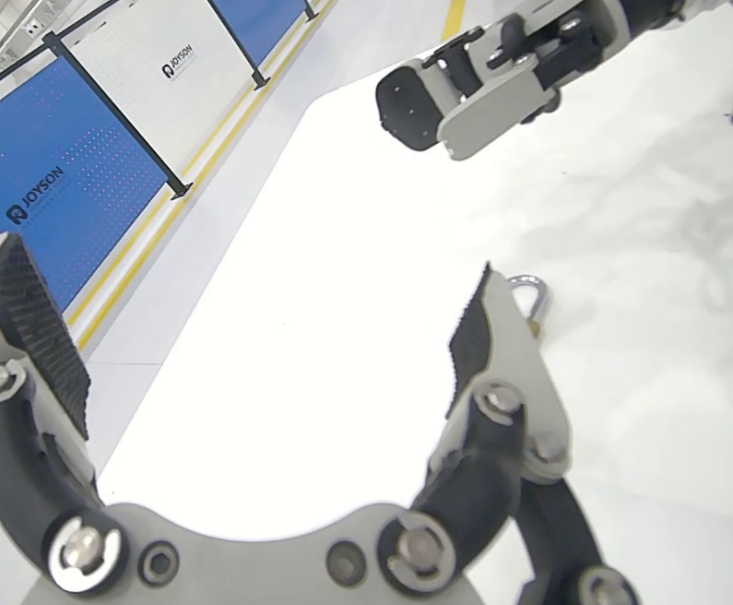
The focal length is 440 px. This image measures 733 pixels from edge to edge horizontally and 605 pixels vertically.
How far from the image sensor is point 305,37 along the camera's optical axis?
12.630 ft

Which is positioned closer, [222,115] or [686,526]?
[686,526]

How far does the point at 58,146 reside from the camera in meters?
1.943

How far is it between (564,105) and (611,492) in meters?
0.387

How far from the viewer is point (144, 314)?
6.110 feet

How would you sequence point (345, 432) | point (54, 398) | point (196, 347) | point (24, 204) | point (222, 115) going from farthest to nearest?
1. point (222, 115)
2. point (24, 204)
3. point (196, 347)
4. point (345, 432)
5. point (54, 398)

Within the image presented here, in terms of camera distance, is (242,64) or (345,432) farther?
(242,64)

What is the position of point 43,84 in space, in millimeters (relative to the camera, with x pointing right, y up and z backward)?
(-1645, 1122, -1868)

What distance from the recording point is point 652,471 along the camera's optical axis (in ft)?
0.849

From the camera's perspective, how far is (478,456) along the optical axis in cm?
8.1

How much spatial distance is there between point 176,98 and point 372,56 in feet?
4.398

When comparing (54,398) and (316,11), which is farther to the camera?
(316,11)

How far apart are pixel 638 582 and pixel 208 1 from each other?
152.86 inches

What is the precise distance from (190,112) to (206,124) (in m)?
0.163

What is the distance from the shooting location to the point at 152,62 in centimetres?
252.3

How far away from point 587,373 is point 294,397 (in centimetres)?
21.5

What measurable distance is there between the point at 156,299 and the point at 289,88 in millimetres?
2004

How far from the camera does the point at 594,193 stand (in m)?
0.397

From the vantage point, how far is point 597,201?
1.276ft

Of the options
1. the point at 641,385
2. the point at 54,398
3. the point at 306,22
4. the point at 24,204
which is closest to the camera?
the point at 54,398

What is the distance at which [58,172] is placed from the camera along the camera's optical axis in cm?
194.4

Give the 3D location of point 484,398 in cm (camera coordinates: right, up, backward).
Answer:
(2.1, -1.7, -8.9)

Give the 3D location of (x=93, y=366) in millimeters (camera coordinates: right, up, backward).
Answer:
(-1180, -296, -1762)
